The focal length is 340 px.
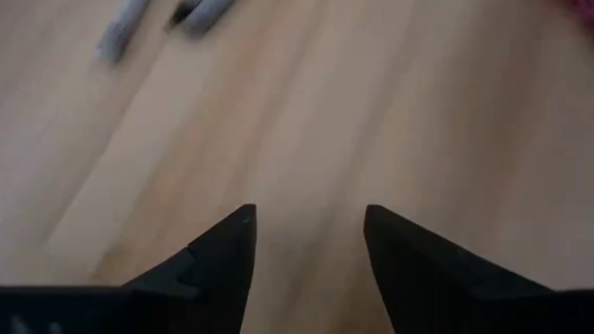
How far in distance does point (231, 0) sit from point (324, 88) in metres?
0.056

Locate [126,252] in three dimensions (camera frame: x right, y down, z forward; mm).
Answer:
(-60, 30, 116)

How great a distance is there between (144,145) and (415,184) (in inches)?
4.01

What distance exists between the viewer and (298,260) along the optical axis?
0.375 feet

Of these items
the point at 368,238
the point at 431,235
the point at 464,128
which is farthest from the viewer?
the point at 464,128

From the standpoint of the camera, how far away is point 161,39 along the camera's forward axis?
0.139 m

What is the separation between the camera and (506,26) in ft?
0.447

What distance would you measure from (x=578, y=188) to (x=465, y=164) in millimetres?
39

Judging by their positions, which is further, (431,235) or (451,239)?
(451,239)

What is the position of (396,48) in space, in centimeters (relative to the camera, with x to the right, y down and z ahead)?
(4.0, -4.8, 13.5)

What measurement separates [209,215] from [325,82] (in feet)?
0.221

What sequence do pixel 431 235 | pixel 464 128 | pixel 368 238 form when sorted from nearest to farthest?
1. pixel 431 235
2. pixel 368 238
3. pixel 464 128

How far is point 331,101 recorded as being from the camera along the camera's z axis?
0.424 ft

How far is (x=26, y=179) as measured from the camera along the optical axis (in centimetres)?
12.4

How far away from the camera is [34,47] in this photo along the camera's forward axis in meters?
0.140

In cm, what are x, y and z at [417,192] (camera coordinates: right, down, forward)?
(4.2, 0.9, 11.9)

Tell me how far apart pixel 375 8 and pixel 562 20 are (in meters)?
0.075

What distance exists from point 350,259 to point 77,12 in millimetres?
156

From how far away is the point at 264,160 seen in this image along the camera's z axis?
12.4 centimetres

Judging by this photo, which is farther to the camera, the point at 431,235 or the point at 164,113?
the point at 164,113

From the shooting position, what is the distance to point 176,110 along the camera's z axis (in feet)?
0.427

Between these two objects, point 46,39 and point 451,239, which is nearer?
point 451,239

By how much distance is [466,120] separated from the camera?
126mm
